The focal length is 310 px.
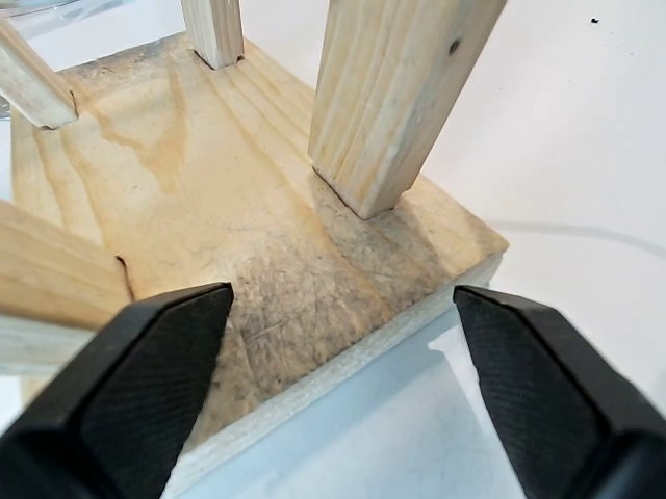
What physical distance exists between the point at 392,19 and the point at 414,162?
0.04 meters

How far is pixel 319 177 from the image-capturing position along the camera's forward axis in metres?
0.13

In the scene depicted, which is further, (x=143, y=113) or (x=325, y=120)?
(x=143, y=113)

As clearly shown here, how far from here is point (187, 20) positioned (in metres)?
0.18

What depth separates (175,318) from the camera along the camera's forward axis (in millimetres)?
70

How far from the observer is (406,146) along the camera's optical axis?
9.6 centimetres

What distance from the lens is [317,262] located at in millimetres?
108

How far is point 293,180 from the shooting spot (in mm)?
129

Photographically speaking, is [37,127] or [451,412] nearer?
[451,412]

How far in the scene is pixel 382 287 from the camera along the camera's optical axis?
102 mm

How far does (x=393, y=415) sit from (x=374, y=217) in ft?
0.23

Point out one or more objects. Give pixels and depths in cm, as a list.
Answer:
- leg (396,93): 8.8 cm

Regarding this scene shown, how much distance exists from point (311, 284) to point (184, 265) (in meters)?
0.04

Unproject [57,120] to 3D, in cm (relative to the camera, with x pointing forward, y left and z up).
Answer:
(15.5, 14.0, 7.5)

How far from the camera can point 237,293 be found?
0.10m

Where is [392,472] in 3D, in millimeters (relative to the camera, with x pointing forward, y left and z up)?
(100, -17, -64)

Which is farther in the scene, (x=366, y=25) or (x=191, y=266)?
(x=191, y=266)

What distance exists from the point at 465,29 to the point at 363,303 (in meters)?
0.07
